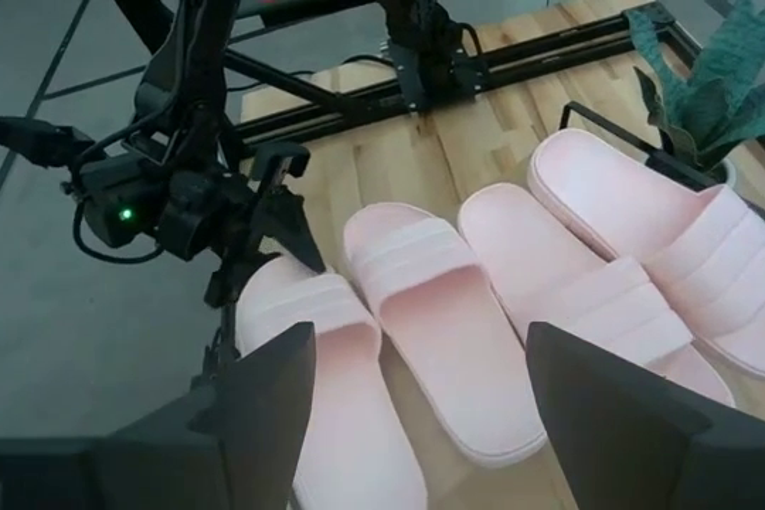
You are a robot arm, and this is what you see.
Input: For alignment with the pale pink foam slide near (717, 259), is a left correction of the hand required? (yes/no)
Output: No
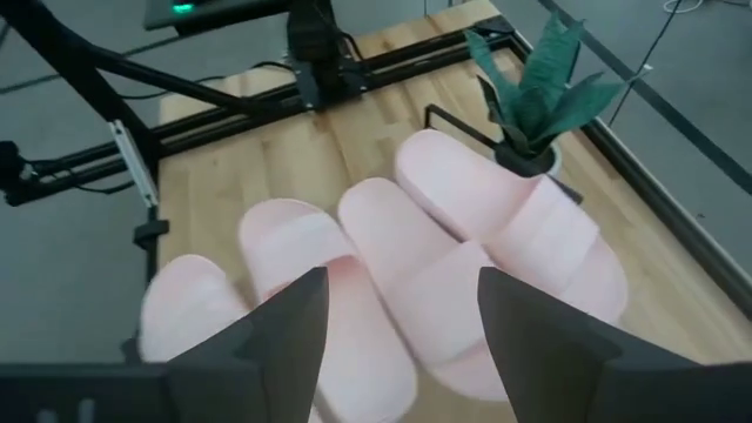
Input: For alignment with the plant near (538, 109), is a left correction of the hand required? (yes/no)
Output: No
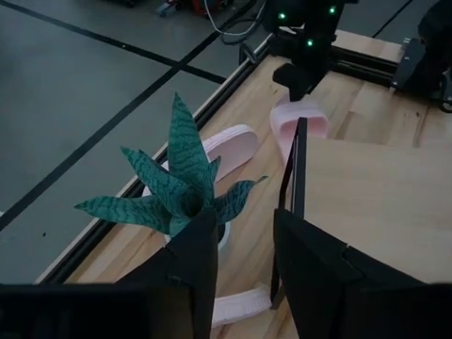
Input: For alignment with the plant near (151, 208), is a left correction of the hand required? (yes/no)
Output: Yes
